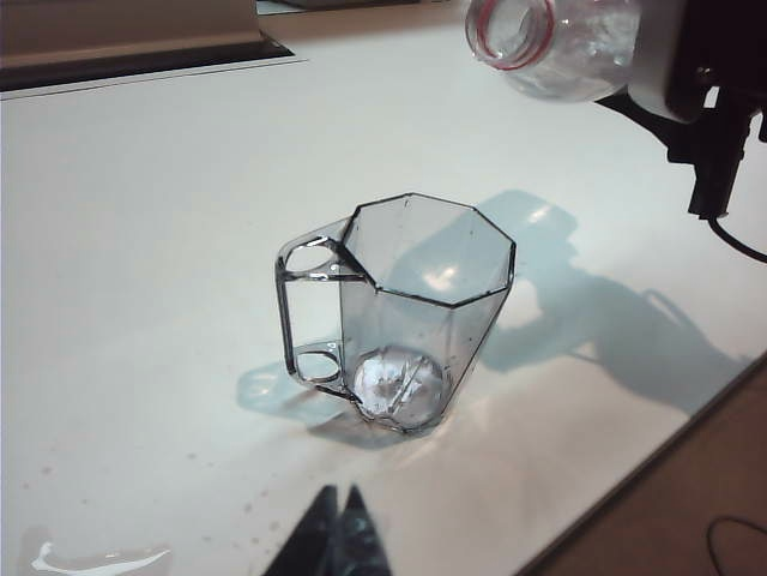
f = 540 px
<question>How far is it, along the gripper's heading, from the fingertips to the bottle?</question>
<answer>around 7.6 in</answer>
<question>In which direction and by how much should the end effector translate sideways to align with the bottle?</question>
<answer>3.2 in to the right</answer>
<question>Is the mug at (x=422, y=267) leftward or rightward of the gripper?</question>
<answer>right</answer>
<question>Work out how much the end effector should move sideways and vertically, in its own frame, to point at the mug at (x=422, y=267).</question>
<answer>0.9 in to the right, 2.0 in down</answer>
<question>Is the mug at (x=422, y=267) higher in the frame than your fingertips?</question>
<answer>yes</answer>
